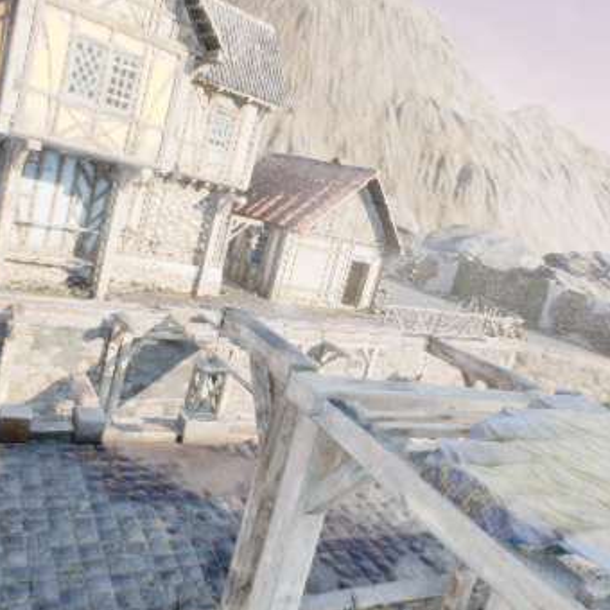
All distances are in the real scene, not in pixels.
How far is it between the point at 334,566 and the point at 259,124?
51.9 feet

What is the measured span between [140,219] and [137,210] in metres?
0.32

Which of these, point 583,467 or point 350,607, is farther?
point 350,607

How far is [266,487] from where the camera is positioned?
459cm

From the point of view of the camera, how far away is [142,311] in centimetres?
1577

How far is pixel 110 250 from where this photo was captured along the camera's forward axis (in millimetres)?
15633

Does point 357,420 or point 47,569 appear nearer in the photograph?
point 357,420

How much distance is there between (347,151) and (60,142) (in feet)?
199

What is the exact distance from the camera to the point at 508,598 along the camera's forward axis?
8.19 ft

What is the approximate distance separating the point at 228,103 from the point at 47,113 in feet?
23.7

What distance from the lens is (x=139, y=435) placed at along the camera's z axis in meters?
8.87

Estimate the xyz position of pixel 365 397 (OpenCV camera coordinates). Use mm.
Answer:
(411, 625, 3994)

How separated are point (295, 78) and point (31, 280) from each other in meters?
68.9

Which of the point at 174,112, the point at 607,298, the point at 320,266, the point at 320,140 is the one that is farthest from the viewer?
the point at 320,140

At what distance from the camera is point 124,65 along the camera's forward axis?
13342 millimetres

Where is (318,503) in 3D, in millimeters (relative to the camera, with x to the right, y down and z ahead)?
(85, 1297, 3857)

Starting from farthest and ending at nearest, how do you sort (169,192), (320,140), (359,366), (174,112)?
(320,140) > (359,366) > (169,192) > (174,112)

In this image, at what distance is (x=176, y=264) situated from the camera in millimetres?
19741

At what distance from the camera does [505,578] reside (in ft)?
8.27

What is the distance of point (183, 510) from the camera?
24.5 ft

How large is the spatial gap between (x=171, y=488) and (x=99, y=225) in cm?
1050

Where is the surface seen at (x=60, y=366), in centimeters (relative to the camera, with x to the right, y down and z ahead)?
(-626, 154, 1465)
